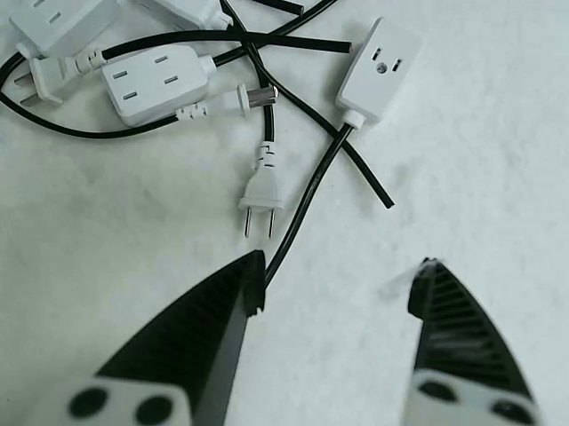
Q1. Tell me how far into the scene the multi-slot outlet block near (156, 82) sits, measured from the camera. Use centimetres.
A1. approximately 20.1 cm

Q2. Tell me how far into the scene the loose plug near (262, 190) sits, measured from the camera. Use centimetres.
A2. approximately 21.4 cm

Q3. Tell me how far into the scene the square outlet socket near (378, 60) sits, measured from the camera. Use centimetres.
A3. approximately 20.7 cm

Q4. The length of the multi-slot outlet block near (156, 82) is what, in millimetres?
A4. approximately 54 mm

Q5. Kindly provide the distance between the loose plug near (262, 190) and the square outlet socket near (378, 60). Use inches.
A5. approximately 3.5 in

